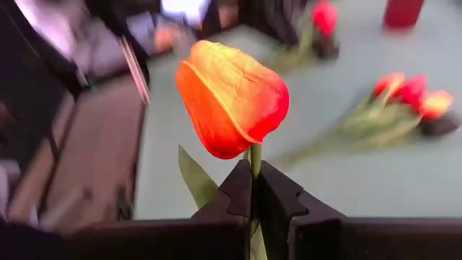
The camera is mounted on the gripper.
Question: Working up from the photo's lower edge, would the orange tulip at (233, 91) be met sooner than the red vase at (401, 22)?
Answer: Yes.

Question: If the image were flipped horizontally, which would be further left, the orange tulip at (233, 91) or the red vase at (401, 22)?
Answer: The red vase.

Question: Suppose someone rolled the red vase at (401, 22) directly at the orange tulip at (233, 91). Would it head toward the left or right of the photo?
Answer: Left.

Question: With only the camera's flash lighting them and equally reflective surfaces, which should I tell someone will look brighter, the orange tulip at (233, 91) or the red vase at (401, 22)?
Answer: The orange tulip.

